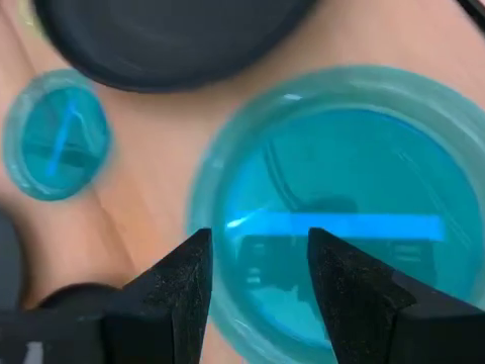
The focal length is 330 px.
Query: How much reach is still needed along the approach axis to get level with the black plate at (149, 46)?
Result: approximately 113 millimetres
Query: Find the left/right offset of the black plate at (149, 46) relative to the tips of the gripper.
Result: left by 60 millimetres
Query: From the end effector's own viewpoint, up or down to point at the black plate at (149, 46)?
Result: up
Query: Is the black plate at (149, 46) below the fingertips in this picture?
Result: no
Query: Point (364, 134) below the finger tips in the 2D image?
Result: no
